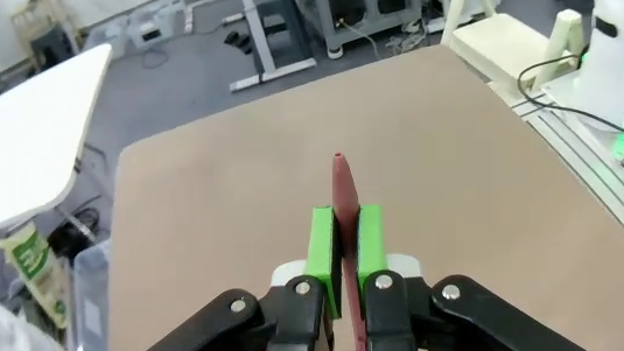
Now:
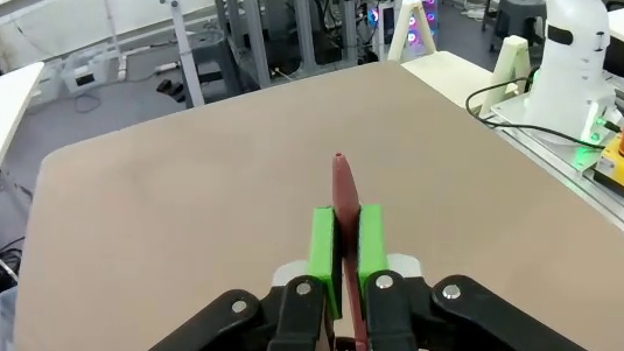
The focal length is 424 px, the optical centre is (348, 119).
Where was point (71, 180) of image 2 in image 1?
[147, 175]
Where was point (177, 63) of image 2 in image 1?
[243, 15]
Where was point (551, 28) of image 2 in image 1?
[597, 20]
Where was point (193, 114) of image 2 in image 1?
[249, 108]
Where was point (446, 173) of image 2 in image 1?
[481, 175]
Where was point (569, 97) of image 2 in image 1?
[614, 86]
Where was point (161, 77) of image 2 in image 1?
[228, 29]
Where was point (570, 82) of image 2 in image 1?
[615, 72]
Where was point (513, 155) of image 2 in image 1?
[546, 158]
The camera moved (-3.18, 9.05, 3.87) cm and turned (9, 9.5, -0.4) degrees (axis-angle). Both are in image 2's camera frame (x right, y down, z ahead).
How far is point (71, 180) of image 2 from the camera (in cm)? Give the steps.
In image 1: (147, 175)
Lens distortion: too large to triangulate
Depth by eye ≈ 48.0 cm
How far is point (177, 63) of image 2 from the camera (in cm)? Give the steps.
In image 1: (243, 15)
Lens distortion: too large to triangulate
Depth by eye ≈ 310.6 cm
